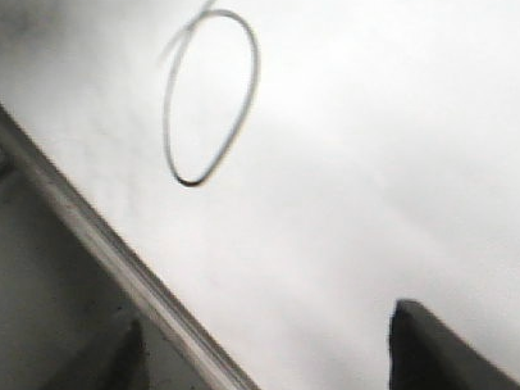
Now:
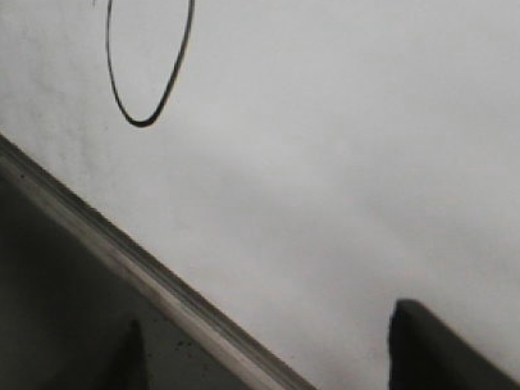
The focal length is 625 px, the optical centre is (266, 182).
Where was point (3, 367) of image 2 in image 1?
[21, 335]
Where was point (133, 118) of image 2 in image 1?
[182, 177]
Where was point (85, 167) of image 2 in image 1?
[130, 210]
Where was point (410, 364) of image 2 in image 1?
on the gripper
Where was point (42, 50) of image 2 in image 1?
[103, 96]
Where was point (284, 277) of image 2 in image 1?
[307, 355]
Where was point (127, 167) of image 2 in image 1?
[170, 220]
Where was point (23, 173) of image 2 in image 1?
[71, 204]
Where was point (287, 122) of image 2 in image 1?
[327, 215]
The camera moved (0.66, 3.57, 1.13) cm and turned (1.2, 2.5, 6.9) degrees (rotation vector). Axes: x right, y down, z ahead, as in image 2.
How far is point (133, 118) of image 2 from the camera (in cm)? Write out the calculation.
Match in image 1: (182, 177)
Lens distortion: small
With the camera's turn undone = (182, 177) rotated by (-1.2, -2.5, -6.9) degrees = (155, 202)
Shift in y = 202 - 118 = 84 px
Pixels from centre = 202 - 182 = 20 px
Depth = (focal length × move down - pixels from centre × move ahead) / shift = (625 × 3.57 - 20 × 1.13) / 84 = (2231.25 - 22.6) / 84 = 2208.65 / 84 = 26.3 cm
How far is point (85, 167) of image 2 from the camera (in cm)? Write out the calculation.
Match in image 1: (130, 210)
Lens distortion: small
With the camera's turn undone = (130, 210) rotated by (-1.2, -2.5, -6.9) degrees = (106, 241)
Shift in y = 241 - 167 = 74 px
Pixels from centre = 241 - 182 = 59 px
Depth = (focal length × move down - pixels from centre × move ahead) / shift = (625 × 3.57 - 59 × 1.13) / 74 = (2231.25 - 66.67) / 74 = 2164.58 / 74 = 29.3 cm
